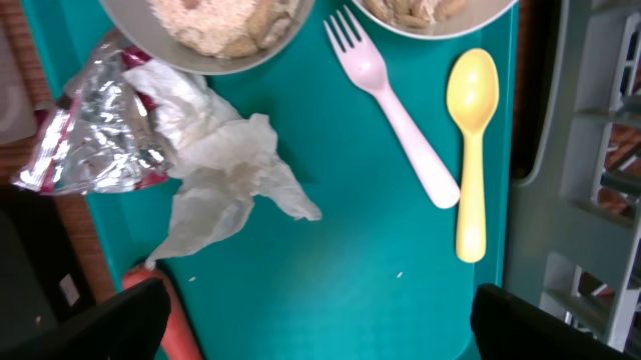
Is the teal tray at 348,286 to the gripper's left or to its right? right
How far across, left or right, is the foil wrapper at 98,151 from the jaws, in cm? 14.1 cm to the left
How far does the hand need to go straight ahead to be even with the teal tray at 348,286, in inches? 5.3 in
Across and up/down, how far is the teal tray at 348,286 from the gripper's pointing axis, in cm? 2.3 cm to the right, then 12.6 cm down
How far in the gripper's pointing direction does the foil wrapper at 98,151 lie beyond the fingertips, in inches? 4.8 in
